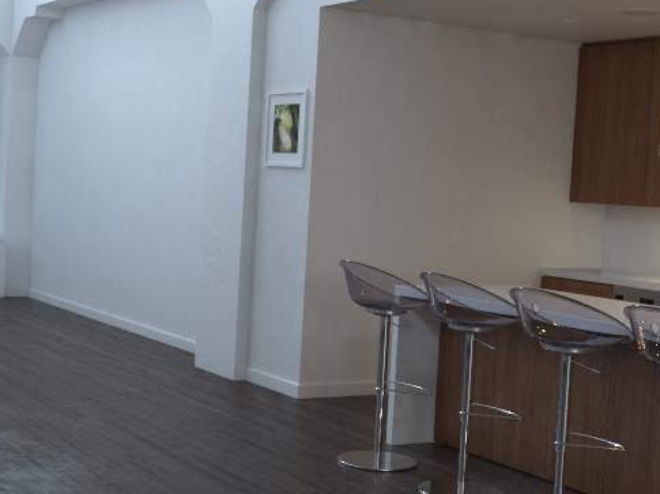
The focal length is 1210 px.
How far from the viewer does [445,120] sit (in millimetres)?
8238

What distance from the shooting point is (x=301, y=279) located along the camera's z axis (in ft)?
25.4

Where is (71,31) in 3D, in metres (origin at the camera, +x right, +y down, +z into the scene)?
(-2.57, -2.14, 11.87)

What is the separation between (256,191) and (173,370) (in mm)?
1423

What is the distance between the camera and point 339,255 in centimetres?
785

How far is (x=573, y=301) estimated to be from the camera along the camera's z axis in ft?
15.6

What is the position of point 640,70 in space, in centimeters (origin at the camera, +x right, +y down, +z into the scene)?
(212, -121, 836)

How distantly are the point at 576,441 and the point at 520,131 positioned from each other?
3.33 metres

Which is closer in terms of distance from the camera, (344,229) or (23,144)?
(344,229)

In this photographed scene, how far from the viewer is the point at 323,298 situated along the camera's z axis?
781 centimetres

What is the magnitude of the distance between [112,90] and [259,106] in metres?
3.15

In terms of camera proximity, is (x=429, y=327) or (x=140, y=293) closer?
(x=429, y=327)

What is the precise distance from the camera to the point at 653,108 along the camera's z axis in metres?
8.25

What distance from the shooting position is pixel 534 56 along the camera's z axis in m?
8.63

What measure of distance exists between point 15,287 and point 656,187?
718 centimetres

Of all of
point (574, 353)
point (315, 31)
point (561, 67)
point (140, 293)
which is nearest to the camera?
point (574, 353)

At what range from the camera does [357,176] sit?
7.88m

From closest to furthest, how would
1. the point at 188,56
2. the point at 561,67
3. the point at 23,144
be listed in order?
the point at 561,67
the point at 188,56
the point at 23,144

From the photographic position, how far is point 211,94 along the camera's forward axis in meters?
8.65

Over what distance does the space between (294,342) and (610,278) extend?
2199 millimetres

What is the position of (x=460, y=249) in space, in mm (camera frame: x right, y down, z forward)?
(900, 18, 8397)

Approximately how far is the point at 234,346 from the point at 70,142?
14.4 ft

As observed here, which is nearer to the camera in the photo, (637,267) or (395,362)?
(395,362)
